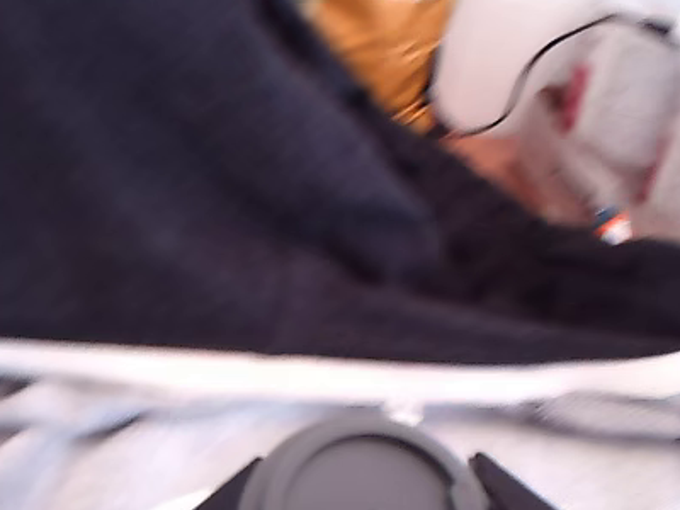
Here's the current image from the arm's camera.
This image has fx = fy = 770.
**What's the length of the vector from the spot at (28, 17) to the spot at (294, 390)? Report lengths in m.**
0.147 meters.

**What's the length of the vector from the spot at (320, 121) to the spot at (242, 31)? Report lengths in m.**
0.040 meters.

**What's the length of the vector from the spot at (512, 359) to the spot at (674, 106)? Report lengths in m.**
0.143 meters.

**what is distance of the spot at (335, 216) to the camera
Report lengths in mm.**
283 millimeters.

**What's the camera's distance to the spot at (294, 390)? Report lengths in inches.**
10.9 inches.

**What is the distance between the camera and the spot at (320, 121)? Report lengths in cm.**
27.3 centimeters.

